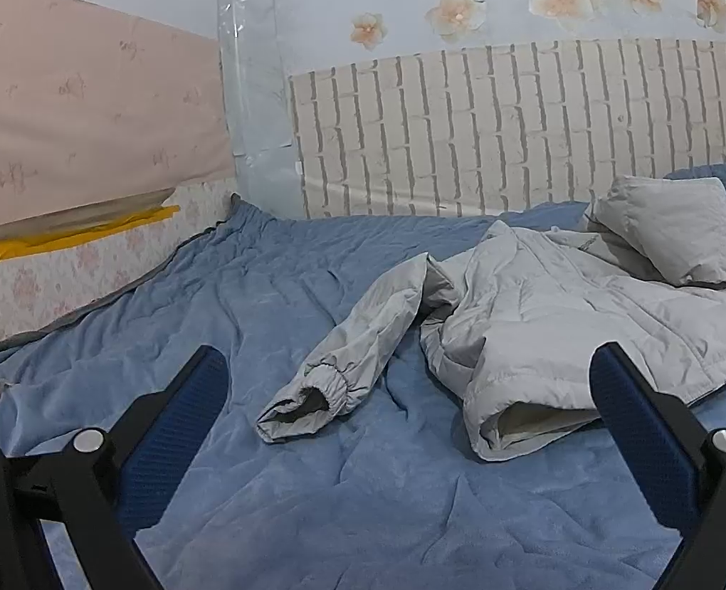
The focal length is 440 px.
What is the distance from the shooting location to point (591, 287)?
2.079 ft

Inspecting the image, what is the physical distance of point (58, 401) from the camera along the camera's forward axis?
1.645ft

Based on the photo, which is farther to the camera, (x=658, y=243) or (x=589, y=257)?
(x=589, y=257)

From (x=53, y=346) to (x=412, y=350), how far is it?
0.687 metres

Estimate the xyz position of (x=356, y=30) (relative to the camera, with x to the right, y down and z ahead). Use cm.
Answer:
(-3.9, -98.8, 145.0)

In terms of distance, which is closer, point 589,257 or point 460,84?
point 589,257

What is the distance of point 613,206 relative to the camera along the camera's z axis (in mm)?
686

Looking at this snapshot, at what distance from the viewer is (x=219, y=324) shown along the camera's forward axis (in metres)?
0.774

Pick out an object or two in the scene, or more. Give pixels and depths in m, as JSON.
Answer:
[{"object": "brick-pattern wall", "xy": [514, 127], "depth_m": 1.430}, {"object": "blue bed", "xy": [377, 555], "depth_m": 0.279}, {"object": "grey jacket", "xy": [606, 328], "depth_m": 0.443}]

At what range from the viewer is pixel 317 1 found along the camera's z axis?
4.739 feet

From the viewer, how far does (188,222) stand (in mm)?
1391

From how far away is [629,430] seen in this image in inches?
3.29

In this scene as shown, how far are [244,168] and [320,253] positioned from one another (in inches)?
27.90

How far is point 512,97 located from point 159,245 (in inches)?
51.00

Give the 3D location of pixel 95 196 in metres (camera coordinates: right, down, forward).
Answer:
(-0.706, -0.229, 0.983)

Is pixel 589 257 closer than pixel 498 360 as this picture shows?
No

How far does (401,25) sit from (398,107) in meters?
0.316

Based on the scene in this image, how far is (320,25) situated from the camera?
1476mm
